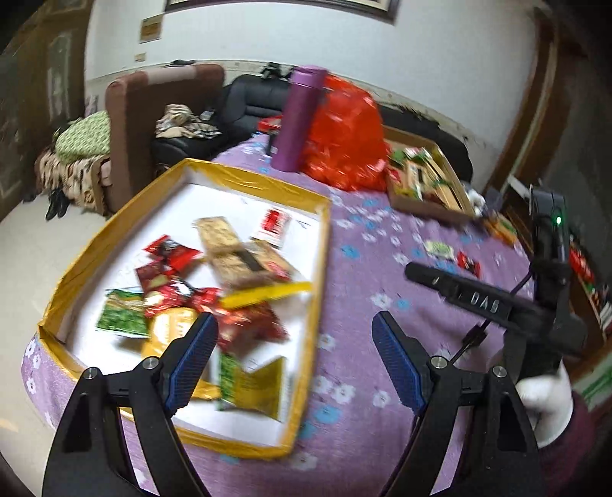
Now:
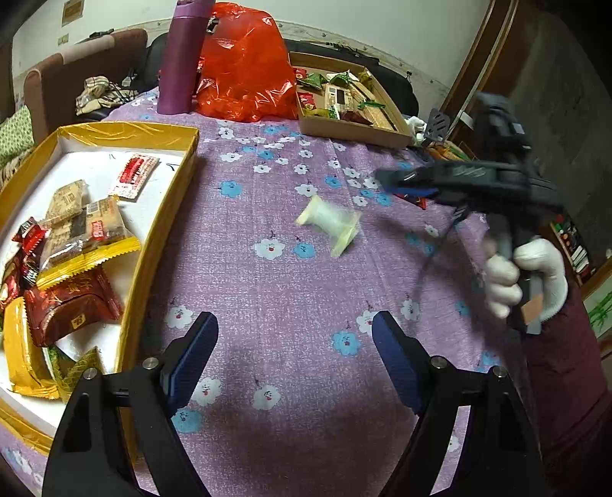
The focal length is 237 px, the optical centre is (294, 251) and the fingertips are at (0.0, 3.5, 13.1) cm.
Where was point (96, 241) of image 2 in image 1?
[276, 278]
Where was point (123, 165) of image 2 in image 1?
[263, 214]
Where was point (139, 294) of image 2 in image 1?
[314, 322]
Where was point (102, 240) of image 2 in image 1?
[282, 279]
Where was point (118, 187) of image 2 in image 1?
[261, 233]
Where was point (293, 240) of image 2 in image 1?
[396, 296]
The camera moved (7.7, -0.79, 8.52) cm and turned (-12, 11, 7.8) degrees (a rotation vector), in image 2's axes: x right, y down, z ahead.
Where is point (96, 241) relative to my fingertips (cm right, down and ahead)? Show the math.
Same point in image 1: (276, 278)
Lens distortion: too large to triangulate
Depth ≈ 11.3 cm
Right of the camera ≈ -12.9 cm
Down from the camera ≈ -0.6 cm
From the fingertips = (right, down, depth) - fingertips = (-12.9, -0.6, 11.3) - (0.0, 3.5, 13.1) = (-12.9, -4.1, -1.8) cm
If I closed now, would that point be between the fingertips? no
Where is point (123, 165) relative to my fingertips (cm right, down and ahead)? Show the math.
Same point in image 1: (263, 214)
Lens distortion: too large to triangulate
Depth ≈ 21.0 cm
Right of the camera ≈ -20.1 cm
Down from the camera ≈ -10.1 cm
From the fingertips = (right, down, depth) - fingertips = (-20.1, -10.1, 21.0) - (0.0, 3.5, 13.1) = (-20.1, -13.6, 7.9) cm
If I closed now, would that point be between the fingertips? no
